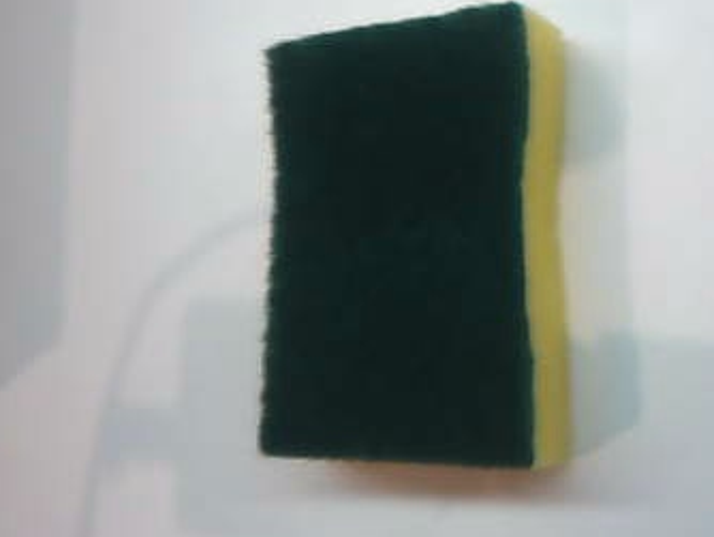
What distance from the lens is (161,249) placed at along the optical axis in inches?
11.97

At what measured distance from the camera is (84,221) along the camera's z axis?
12.66 inches

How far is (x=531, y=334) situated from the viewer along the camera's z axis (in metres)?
0.212

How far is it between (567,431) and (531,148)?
2.66 inches

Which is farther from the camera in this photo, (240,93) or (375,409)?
(240,93)

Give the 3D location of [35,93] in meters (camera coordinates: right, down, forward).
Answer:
(-0.108, -0.060, 0.338)

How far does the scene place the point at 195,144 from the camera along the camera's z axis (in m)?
0.300

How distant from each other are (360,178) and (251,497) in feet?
0.331

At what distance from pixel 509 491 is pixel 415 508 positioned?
27 millimetres

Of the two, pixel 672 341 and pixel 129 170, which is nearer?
pixel 672 341

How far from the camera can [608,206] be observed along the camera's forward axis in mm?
232

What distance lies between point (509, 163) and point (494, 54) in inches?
1.02

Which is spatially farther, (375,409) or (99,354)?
(99,354)

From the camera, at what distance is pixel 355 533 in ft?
0.858

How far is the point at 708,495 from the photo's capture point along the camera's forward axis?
0.215 m

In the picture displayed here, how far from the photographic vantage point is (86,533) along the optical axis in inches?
12.21

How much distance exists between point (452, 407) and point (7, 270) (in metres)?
0.184

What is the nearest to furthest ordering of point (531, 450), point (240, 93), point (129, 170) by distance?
point (531, 450), point (240, 93), point (129, 170)

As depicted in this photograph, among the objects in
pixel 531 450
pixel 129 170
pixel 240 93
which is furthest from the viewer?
pixel 129 170

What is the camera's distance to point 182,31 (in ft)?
1.005

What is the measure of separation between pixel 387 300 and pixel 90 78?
0.496 ft

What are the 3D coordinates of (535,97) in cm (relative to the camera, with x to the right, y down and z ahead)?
(4.1, -3.9, 21.9)

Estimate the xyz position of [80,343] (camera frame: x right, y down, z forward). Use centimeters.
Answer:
(-8.7, 2.3, 31.8)
